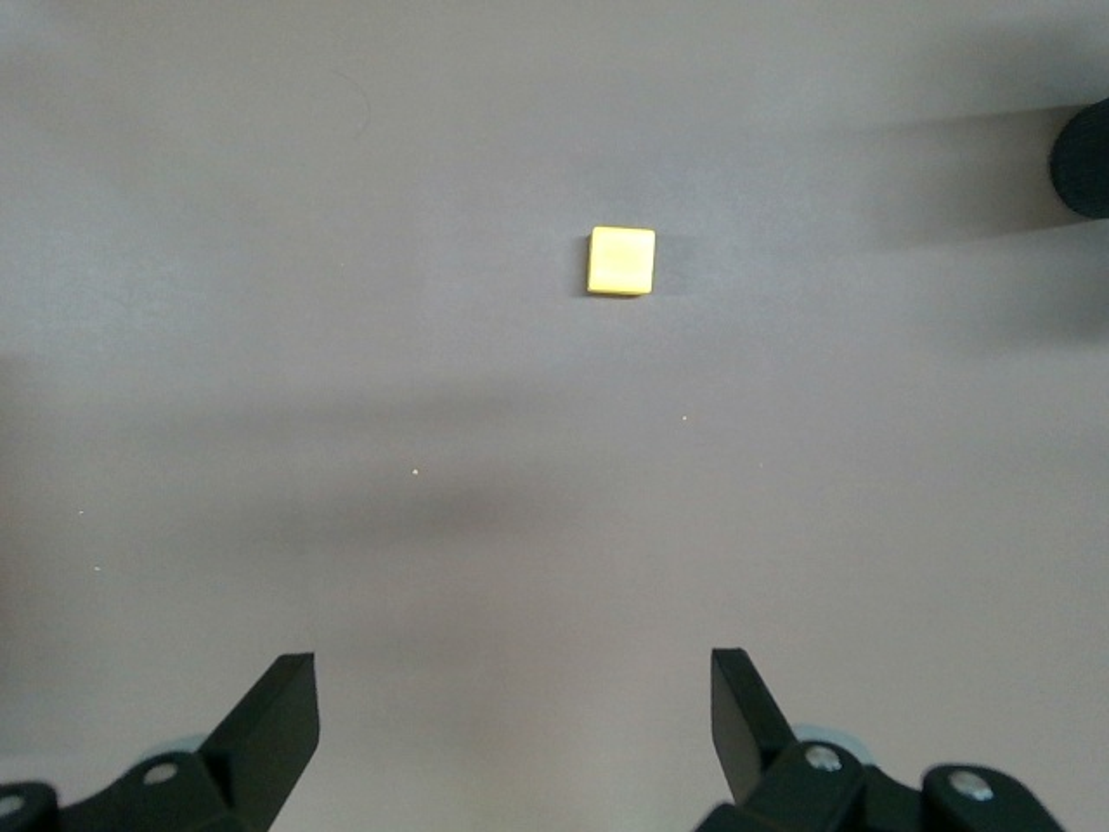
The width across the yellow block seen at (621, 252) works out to 5.0 centimetres.
